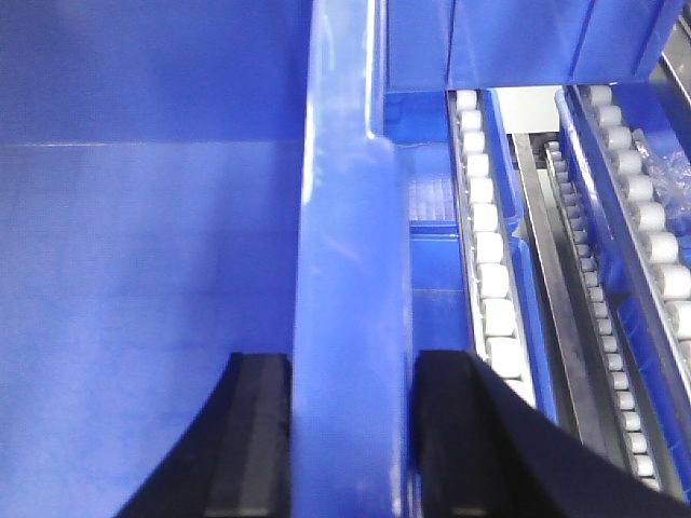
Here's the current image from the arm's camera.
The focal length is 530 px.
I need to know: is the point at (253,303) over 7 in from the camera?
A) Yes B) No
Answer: A)
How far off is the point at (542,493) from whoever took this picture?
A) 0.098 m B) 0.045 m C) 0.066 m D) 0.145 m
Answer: C)
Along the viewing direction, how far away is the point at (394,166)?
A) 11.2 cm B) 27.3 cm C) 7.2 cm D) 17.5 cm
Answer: A)
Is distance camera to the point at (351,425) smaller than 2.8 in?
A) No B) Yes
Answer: A)
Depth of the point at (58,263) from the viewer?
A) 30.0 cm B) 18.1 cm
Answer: A)
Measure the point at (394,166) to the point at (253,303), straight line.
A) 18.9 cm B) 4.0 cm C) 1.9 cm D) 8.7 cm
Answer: A)
